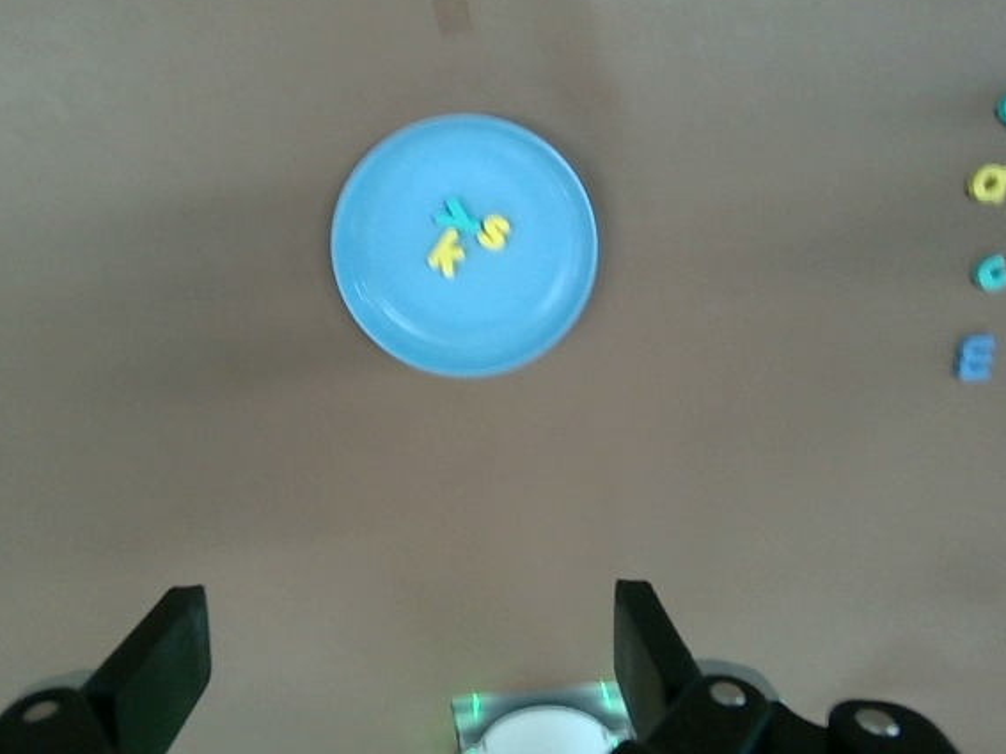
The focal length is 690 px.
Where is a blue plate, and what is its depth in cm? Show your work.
Pixel: (400, 304)
Opposite edges: (330, 245), (598, 245)
Size in the image = 598 − 330 = 268 px
Actual size ≈ 20.0 cm
Depth = focal length × actual size / size in the image = 690 × 20.0 / 268 = 51.5 cm
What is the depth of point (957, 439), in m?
0.588
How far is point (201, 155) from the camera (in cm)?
51.4
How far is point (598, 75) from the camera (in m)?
0.490
